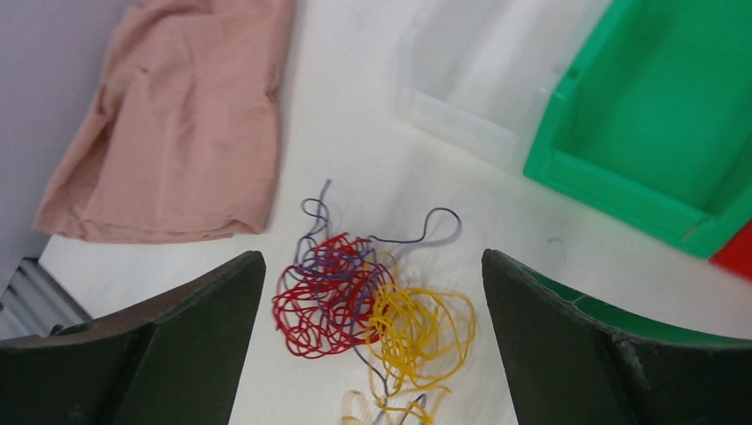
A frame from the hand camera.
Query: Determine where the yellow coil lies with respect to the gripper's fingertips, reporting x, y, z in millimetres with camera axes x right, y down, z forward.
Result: (37, 76, 162)
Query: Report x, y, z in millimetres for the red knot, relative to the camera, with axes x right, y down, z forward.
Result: (-53, 84, 347)
